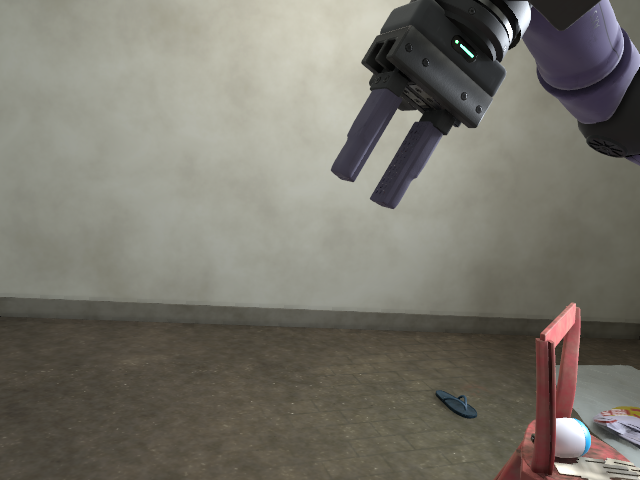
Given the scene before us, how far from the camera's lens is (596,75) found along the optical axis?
0.42m

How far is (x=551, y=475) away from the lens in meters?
1.39

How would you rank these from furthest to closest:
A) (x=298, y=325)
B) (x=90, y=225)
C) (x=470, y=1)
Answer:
(x=298, y=325)
(x=90, y=225)
(x=470, y=1)

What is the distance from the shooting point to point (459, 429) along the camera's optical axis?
2271 mm

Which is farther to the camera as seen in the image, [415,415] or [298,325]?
[298,325]

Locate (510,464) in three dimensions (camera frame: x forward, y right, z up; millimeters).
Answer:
(1507, 511, -602)

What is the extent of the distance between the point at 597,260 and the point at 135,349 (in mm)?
2826

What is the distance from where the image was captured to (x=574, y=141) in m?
3.41

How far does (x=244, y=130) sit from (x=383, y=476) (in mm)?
1972

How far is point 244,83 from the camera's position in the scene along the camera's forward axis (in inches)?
121.33

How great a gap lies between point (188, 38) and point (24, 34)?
823mm

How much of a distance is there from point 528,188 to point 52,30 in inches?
110.56

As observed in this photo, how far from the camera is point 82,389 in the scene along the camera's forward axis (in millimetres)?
2334

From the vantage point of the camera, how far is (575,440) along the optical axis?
143.3 centimetres

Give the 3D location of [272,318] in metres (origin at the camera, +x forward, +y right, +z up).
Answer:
(3.328, -0.281, -0.465)

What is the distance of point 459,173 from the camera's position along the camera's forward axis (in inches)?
131.76

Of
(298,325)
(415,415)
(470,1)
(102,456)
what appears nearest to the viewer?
(470,1)

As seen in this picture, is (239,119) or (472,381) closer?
(472,381)

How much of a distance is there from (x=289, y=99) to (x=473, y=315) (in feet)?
5.69

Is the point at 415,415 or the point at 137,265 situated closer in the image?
the point at 415,415

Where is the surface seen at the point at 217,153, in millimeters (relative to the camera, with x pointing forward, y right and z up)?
(3127, -570, 481)

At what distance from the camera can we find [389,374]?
9.086 ft

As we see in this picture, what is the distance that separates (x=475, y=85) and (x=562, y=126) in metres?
3.41
